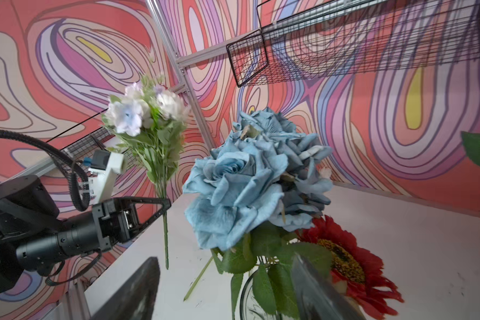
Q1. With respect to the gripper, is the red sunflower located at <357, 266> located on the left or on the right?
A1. I'd say right.

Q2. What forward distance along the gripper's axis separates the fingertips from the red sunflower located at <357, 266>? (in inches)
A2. 2in from the fingertips.

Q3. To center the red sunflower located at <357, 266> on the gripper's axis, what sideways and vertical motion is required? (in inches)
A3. You'd move 5in to the right and 3in down.

